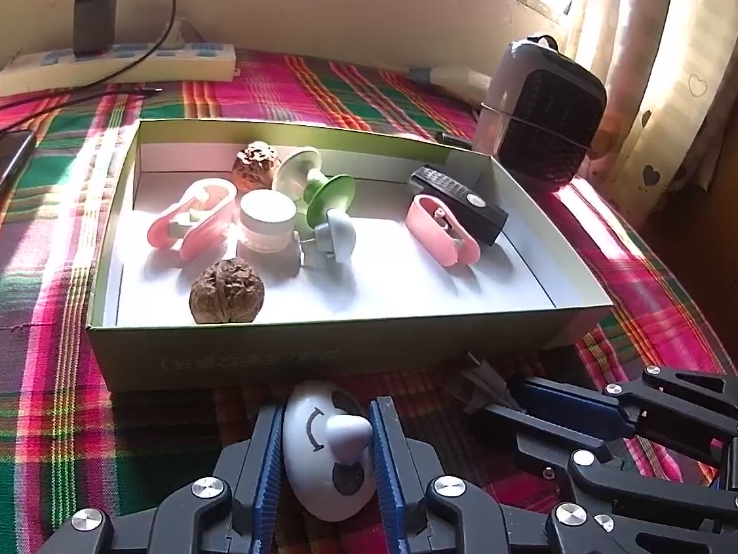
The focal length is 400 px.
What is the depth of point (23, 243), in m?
0.160
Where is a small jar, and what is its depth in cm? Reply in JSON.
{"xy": [266, 211], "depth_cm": 18.2}
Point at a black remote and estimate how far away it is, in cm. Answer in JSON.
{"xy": [484, 220], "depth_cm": 23.0}
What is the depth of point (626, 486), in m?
0.085
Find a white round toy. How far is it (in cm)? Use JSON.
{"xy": [328, 463], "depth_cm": 10.5}
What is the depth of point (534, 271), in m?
0.238
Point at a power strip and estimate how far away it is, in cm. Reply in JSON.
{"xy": [204, 60], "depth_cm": 32.4}
